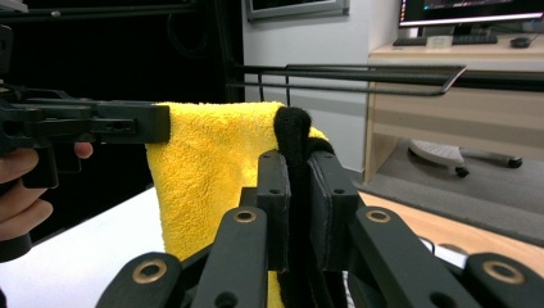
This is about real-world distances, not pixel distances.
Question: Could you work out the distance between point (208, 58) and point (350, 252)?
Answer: 176.3 centimeters

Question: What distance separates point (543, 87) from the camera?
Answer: 78.2 centimeters

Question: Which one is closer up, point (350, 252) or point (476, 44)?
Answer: Point (350, 252)

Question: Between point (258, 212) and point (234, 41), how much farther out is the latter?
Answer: 151.4 centimeters

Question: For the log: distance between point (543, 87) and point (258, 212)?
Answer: 106.7 centimeters

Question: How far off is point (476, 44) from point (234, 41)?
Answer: 120.1 centimeters

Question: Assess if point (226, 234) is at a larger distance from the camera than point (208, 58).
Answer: No

